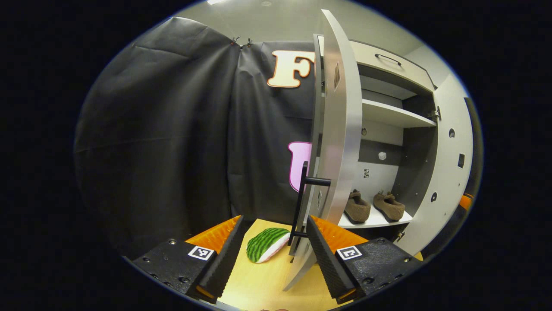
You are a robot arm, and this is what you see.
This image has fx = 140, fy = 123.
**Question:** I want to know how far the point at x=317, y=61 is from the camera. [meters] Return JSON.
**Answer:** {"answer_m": 0.302}

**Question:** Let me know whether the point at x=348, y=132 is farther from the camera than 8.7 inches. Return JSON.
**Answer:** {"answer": false}

